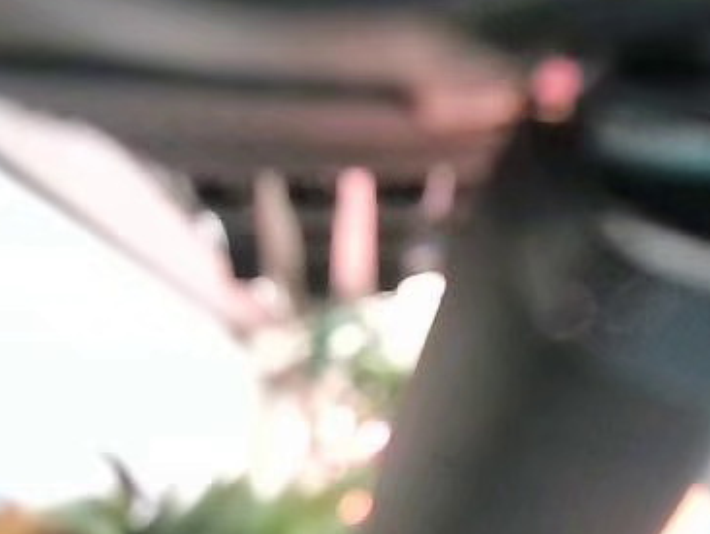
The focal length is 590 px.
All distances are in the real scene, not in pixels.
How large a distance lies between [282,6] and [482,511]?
4.7cm

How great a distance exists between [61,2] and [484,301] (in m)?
0.04

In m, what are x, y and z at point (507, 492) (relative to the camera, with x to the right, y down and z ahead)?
(0.014, 0.020, 0.051)

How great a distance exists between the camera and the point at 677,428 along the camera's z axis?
4.4cm

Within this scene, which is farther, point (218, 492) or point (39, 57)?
point (218, 492)

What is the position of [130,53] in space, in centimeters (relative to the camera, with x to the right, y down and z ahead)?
(-2.0, -1.9, 5.7)

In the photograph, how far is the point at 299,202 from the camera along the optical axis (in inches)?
4.67

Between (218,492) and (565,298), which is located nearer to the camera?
(565,298)

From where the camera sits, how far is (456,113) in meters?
0.06

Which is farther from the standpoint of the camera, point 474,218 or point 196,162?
point 196,162

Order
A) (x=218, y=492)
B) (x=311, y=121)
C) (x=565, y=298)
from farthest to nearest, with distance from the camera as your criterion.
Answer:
(x=218, y=492) → (x=311, y=121) → (x=565, y=298)

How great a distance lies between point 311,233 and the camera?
0.12 meters

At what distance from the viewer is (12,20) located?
5.4 centimetres

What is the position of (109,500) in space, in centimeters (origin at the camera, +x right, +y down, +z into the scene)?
(-6.5, 6.2, 15.0)

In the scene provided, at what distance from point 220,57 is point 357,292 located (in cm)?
9.1

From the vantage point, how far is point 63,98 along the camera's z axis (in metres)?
0.06

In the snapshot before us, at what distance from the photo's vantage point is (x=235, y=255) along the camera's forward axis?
126 millimetres

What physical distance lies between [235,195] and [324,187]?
0.02 meters

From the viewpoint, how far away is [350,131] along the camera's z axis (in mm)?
68

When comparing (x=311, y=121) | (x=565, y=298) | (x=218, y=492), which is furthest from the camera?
(x=218, y=492)

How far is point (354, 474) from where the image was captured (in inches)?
5.97

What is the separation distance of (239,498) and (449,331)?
11.6 cm

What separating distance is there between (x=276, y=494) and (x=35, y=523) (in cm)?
5.9
